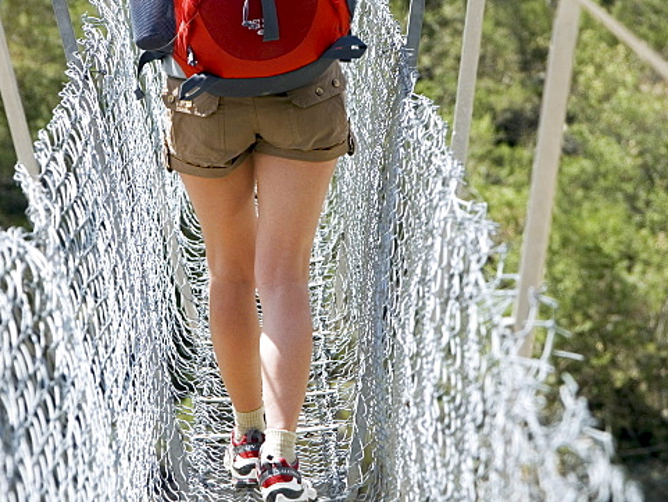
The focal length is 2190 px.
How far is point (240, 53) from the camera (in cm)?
415.6
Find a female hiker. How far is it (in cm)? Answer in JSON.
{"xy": [247, 146], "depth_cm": 433.8}
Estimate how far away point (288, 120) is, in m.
4.293
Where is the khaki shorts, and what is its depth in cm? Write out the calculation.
Position in the image: (257, 127)
Endpoints: (165, 138), (346, 114)
Apparent size = √((346 − 165)² + (138 − 114)²) = 183 px
Actual size ≈ 35.7 cm
Depth = focal length × actual size / apparent size = 2190 × 35.7 / 183 = 427.2 cm
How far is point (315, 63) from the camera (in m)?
4.222
